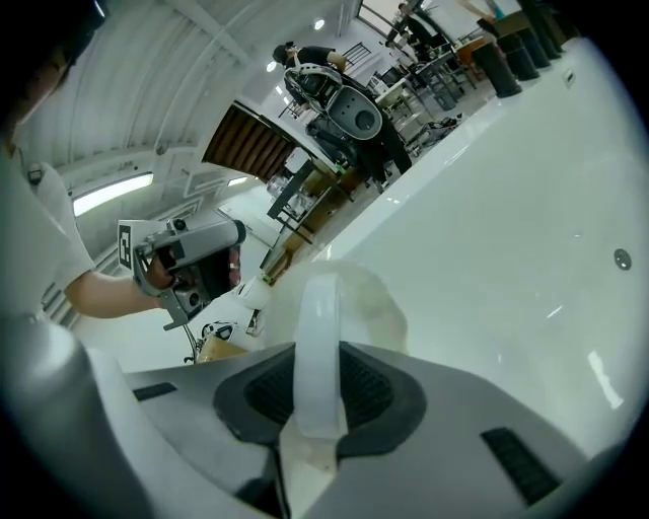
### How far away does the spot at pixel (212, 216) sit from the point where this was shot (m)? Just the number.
3.30

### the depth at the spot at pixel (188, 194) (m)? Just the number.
2.29

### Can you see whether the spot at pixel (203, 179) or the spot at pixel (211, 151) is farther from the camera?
spot at pixel (203, 179)

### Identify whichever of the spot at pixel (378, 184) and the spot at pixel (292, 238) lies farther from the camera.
spot at pixel (292, 238)

